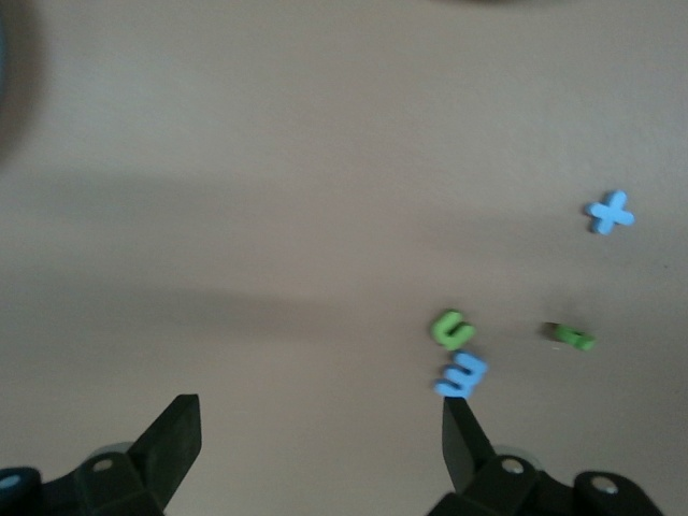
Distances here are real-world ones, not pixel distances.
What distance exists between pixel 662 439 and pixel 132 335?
0.41 m

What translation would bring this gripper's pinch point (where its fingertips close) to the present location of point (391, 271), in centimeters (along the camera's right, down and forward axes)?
(4.2, -5.6, 13.3)

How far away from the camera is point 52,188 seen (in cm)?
28.9

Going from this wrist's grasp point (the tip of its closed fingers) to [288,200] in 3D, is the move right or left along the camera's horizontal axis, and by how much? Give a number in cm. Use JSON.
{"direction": "left", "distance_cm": 3.0}

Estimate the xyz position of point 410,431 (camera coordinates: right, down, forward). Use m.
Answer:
(0.049, 0.132, 0.323)

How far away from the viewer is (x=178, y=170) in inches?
11.19

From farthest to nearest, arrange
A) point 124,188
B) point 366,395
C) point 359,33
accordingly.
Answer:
1. point 366,395
2. point 124,188
3. point 359,33

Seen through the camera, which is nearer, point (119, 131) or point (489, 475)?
point (489, 475)

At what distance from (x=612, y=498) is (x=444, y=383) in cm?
22.3

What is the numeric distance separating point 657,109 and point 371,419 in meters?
0.29

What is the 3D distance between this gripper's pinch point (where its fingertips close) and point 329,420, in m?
0.17

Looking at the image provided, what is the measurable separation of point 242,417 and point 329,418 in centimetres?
6.8

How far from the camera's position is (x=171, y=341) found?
12.26 inches

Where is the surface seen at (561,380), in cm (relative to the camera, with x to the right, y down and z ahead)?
(16.2, 8.9, 31.3)

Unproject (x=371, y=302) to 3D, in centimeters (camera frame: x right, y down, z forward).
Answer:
(1.7, 2.9, 30.2)

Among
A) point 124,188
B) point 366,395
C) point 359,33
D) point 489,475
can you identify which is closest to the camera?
point 489,475

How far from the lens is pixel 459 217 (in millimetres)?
288

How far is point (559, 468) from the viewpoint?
1.079 ft

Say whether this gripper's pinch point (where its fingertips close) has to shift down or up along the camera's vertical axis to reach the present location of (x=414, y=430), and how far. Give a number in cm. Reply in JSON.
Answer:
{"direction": "down", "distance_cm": 6.8}

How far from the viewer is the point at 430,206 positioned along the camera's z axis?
0.941 feet

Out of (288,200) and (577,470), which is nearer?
(288,200)

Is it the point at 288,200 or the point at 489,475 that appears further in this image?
the point at 288,200

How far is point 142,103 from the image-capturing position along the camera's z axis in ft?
0.90

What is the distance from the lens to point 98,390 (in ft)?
1.05

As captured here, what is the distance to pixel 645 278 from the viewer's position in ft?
0.97

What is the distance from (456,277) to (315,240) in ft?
0.34

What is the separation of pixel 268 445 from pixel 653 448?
0.30 m
